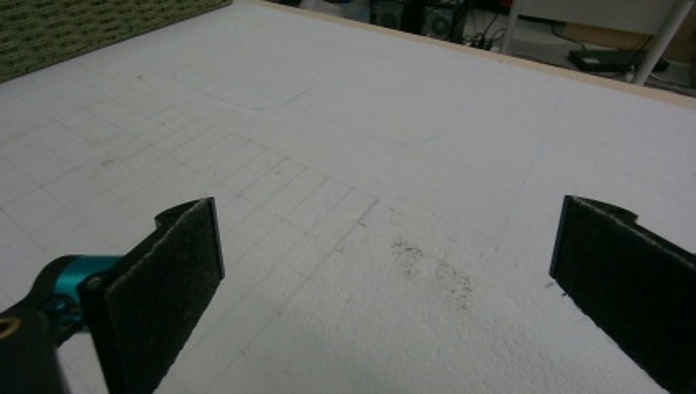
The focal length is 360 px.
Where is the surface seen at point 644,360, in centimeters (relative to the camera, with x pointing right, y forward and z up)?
(5.7, 6.8, -3.1)

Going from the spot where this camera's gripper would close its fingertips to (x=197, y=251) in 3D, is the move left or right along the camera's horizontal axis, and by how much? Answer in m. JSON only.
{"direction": "left", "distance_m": 0.043}

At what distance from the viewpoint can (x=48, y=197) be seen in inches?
9.17

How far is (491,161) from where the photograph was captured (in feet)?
0.856

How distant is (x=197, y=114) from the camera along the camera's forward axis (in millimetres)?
310

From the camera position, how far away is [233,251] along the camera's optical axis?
0.201 metres

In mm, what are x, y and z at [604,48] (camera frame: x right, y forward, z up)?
(1476, 2031, 849)

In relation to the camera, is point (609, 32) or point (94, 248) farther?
point (609, 32)

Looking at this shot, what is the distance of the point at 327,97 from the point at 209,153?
121 mm

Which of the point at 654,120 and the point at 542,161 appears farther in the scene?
the point at 654,120

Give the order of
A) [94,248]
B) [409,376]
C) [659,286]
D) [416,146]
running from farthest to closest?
[416,146], [94,248], [409,376], [659,286]

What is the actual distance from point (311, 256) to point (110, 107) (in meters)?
0.253

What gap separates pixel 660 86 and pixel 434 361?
224.2 cm

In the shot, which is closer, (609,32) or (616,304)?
(616,304)

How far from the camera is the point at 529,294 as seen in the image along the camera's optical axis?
18.2cm

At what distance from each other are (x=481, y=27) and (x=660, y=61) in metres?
0.945

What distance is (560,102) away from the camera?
324 millimetres

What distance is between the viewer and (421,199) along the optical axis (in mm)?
232

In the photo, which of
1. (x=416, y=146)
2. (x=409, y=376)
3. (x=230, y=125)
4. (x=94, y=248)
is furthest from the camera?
(x=230, y=125)

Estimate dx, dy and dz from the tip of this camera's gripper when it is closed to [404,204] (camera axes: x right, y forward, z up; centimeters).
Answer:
(2.8, 11.7, 0.1)

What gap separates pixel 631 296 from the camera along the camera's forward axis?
7.0 centimetres

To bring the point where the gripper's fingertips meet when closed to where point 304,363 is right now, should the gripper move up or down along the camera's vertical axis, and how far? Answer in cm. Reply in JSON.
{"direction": "down", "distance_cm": 6.7}

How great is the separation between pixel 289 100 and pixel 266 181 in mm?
112

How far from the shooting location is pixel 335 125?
0.296 metres

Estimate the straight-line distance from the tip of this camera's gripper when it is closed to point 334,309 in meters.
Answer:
0.082

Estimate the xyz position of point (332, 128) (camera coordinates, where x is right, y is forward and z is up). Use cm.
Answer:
(-1.2, 29.2, 5.5)

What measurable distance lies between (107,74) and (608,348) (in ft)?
1.522
